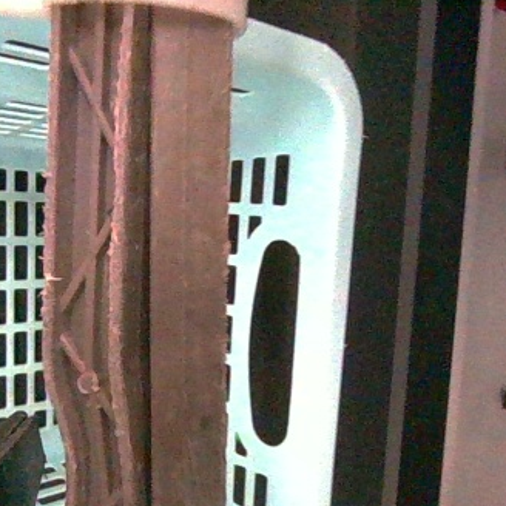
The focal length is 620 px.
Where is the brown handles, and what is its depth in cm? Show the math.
Position in the image: (142, 326)
Opposite edges: (43, 333), (224, 336)
Apparent size = √((224 − 43)² + (336 − 333)²) = 181 px
True size ≈ 2.8 cm
Distance = focal length × true size / apparent size = 620 × 2.8 / 181 = 9.6 cm
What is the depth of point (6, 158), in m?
0.36
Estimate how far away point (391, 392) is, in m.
0.58
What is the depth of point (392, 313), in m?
0.57
